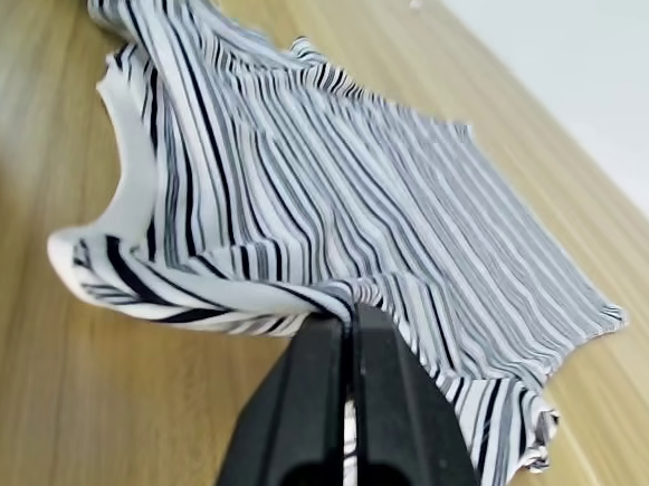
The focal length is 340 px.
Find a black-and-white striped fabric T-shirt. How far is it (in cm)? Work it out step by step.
Location: (284, 194)
Edges: (116, 130), (566, 356)
Size in the image = √((566 - 116)² + (356 - 130)²) = 504 px
Real size ≈ 38.8 cm
Depth = focal length · real size / size in the image = 340 · 38.8 / 504 = 26.2 cm
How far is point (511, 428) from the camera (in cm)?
20.6
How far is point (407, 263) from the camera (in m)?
0.27
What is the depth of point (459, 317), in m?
0.26
